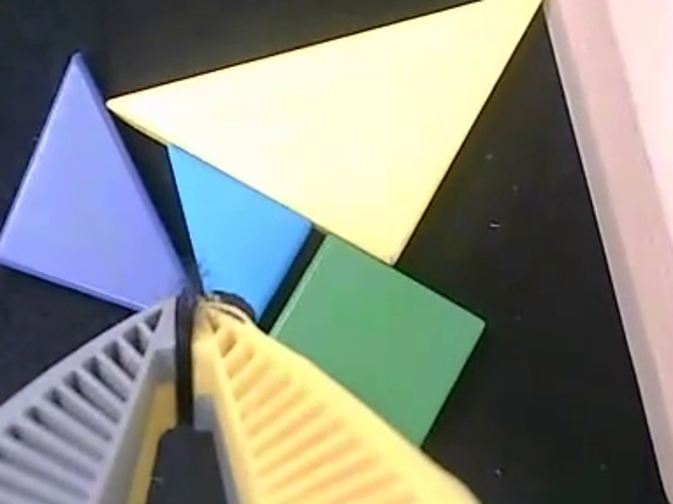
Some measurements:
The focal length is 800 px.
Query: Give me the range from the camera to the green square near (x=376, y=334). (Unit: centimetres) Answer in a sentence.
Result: The green square near (x=376, y=334) has a depth from the camera of 15.7 centimetres.
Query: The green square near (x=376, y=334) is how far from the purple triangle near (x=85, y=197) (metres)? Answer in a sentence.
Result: As the crow flies, the purple triangle near (x=85, y=197) to the green square near (x=376, y=334) is 0.064 metres.
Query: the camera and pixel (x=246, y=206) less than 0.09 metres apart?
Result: No
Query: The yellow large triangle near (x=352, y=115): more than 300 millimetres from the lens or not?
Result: No
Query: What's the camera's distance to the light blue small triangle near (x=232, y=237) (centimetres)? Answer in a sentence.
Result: From the viewpoint of this photo, the light blue small triangle near (x=232, y=237) is 15.8 centimetres away.
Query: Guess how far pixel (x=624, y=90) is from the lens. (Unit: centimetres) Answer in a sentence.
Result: Relative to the camera, pixel (x=624, y=90) sits at a depth of 17.1 centimetres.
